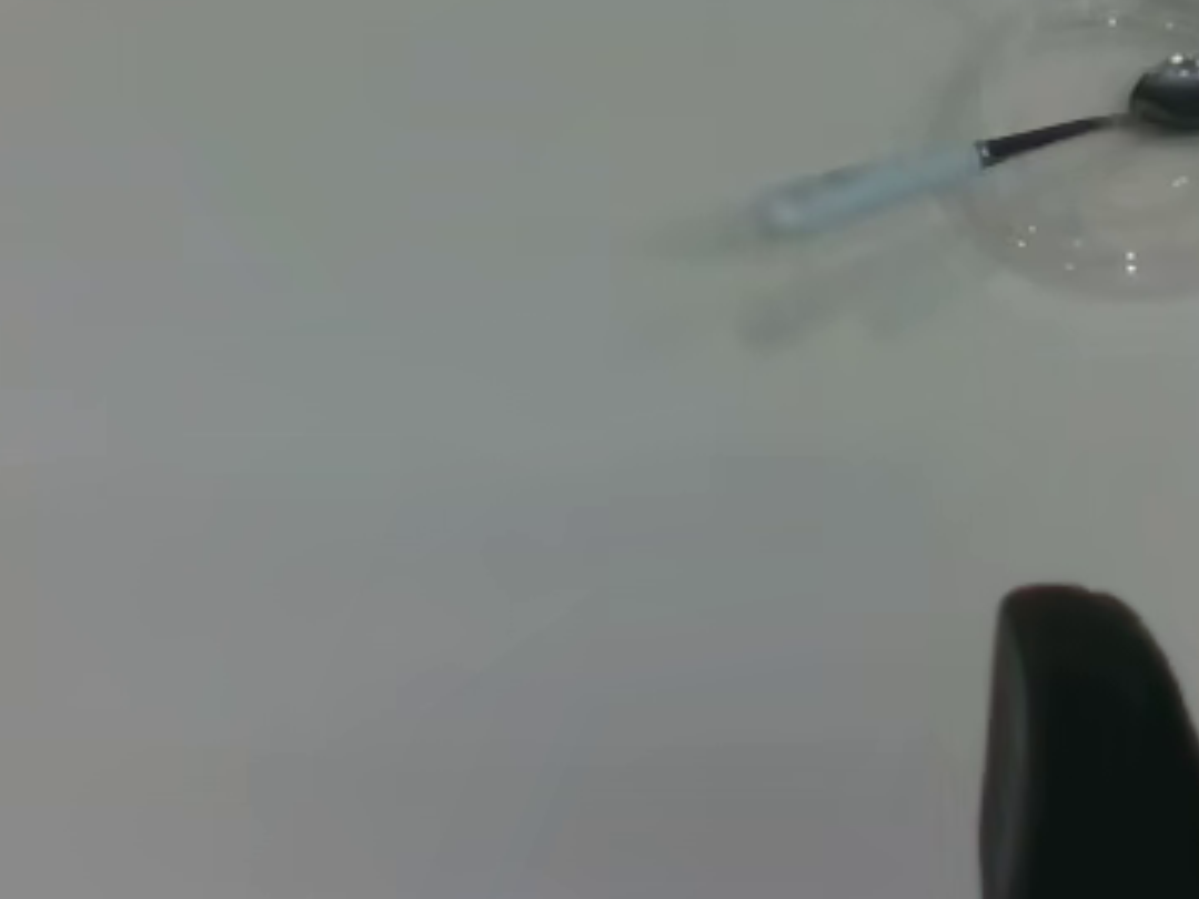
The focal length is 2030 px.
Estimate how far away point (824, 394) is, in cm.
45.7
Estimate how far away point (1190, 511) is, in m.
0.43
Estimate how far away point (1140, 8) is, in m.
0.52
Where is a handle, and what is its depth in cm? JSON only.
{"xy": [814, 204], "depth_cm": 49.0}
